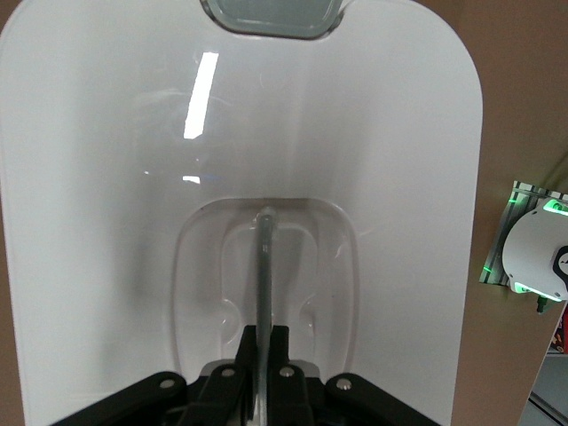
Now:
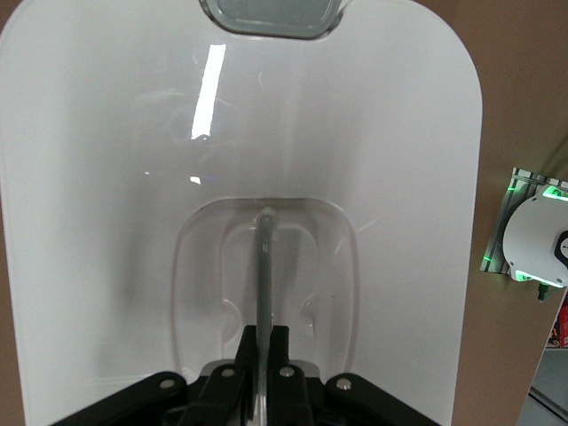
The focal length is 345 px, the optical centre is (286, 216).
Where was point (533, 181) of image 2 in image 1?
[534, 194]
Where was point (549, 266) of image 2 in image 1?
[548, 280]
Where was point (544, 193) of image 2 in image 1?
[545, 207]
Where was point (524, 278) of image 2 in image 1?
[523, 290]
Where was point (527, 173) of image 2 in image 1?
[528, 186]
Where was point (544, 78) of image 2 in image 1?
[547, 92]
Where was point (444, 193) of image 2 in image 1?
[432, 231]
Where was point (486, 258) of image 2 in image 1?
[486, 269]
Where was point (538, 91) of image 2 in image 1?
[540, 105]
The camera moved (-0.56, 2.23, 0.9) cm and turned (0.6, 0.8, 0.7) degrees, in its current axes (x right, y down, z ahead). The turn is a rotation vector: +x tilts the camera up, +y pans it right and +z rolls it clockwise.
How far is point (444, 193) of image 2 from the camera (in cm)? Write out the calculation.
Match in image 1: (432, 231)
Lens distortion: small
Corrected for the turn = (432, 231) rotated by (-0.6, -0.8, -0.7) degrees = (427, 233)
Parallax in y = 233 - 193 = 40 px
Pixels from centre = 233 - 216 = 17 px
Depth = (focal length * move down - pixels from centre * move ahead) / parallax = (345 * 2.23 - 17 * 0.9) / 40 = (769.35 - 15.3) / 40 = 754.05 / 40 = 18.9 cm
